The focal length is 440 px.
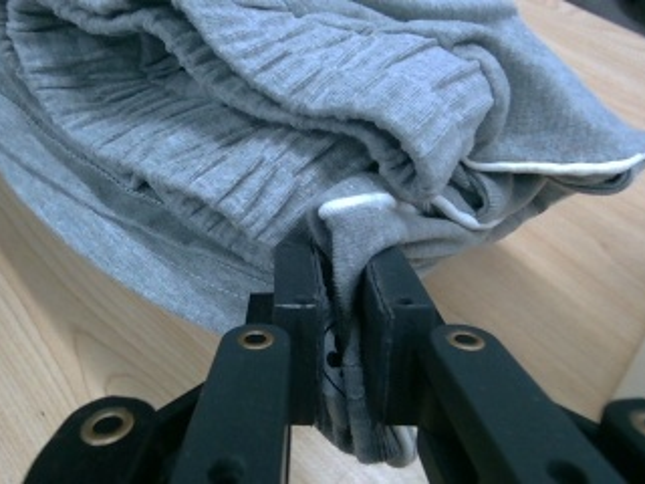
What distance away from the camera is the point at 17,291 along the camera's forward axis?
7.78 inches

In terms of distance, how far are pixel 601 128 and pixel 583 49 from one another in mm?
328

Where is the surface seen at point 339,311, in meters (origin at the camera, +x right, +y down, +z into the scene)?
(0.003, 0.015, 0.093)

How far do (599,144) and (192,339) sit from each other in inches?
6.59

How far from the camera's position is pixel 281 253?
3.71 inches

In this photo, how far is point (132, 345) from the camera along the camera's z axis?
19.1 centimetres

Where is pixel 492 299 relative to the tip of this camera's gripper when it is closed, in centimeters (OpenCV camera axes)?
(8.4, 2.3, 11.4)

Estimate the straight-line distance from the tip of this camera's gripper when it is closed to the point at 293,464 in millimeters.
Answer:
103

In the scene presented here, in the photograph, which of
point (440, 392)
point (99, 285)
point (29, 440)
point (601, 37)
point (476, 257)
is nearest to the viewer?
point (440, 392)

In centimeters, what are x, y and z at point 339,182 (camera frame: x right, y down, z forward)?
(0.4, -1.4, 10.1)

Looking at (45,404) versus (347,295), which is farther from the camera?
(45,404)

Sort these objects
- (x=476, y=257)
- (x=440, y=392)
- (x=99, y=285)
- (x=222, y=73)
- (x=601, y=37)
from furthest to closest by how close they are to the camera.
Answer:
(x=601, y=37) > (x=476, y=257) > (x=99, y=285) > (x=222, y=73) > (x=440, y=392)

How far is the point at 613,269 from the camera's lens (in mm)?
246

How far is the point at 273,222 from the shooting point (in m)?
0.101

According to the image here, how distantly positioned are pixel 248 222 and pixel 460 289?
0.157 metres

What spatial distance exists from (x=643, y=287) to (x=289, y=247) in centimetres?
23.0

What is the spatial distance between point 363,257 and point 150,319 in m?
0.142

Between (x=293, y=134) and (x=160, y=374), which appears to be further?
(x=160, y=374)

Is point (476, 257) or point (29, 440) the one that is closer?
point (29, 440)

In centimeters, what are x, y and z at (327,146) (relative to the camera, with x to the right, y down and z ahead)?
(0.1, -2.2, 10.3)

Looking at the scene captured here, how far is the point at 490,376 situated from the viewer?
2.45 inches

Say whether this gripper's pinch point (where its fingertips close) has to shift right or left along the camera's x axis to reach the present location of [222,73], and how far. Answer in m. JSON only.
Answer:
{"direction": "left", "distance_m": 0.027}

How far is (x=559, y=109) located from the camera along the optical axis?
0.104m

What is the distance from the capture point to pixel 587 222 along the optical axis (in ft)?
0.862

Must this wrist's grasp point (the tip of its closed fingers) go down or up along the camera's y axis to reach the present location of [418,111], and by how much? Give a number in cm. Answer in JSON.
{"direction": "up", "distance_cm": 3.3}

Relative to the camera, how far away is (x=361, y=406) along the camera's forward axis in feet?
0.286

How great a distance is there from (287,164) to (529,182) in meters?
0.062
